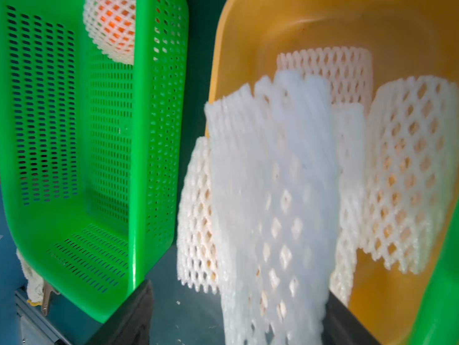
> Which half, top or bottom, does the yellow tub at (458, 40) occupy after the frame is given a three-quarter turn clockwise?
top
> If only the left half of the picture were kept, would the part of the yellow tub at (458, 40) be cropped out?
yes
